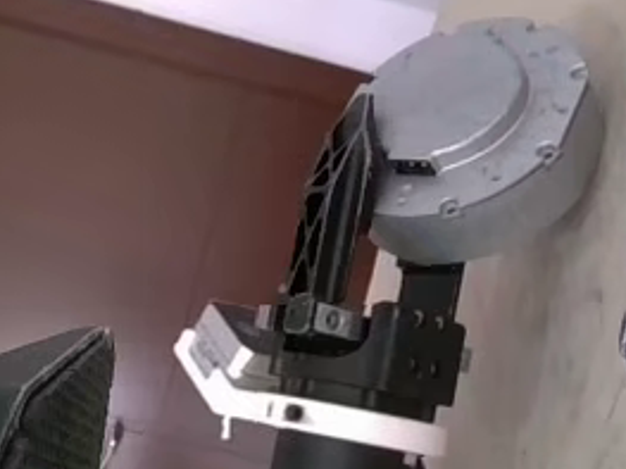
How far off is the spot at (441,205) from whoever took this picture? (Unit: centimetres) 28.5
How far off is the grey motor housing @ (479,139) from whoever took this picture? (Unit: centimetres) 28.3
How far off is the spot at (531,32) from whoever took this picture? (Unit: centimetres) 30.8
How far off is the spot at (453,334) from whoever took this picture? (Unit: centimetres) 28.6
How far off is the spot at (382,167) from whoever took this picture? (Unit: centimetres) 29.9
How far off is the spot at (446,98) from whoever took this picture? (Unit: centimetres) 29.7
